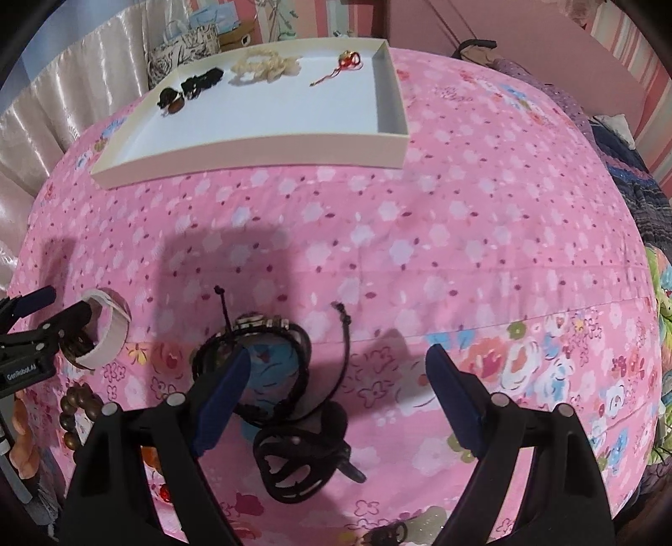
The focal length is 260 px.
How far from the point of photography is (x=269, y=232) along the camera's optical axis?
0.553 feet

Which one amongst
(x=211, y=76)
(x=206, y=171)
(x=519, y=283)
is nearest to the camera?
(x=519, y=283)

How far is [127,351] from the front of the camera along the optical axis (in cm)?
13.9

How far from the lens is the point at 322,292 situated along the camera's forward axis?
0.152m

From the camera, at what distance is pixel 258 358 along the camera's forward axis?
5.46 inches

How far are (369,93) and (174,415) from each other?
303mm

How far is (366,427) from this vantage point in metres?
0.123

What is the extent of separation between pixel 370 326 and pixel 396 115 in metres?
0.168

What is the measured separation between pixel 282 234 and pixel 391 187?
0.278 feet

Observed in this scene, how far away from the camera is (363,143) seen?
0.162m

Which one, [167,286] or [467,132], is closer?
[167,286]

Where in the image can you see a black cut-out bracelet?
[298, 466]

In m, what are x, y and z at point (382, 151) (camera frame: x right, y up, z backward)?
(0.033, 0.089, -0.168)

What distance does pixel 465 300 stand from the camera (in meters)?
0.146

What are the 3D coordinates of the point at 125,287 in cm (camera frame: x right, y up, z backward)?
(-17.0, -0.9, -15.8)

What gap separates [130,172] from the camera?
0.595 ft

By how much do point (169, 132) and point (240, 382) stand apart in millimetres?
296
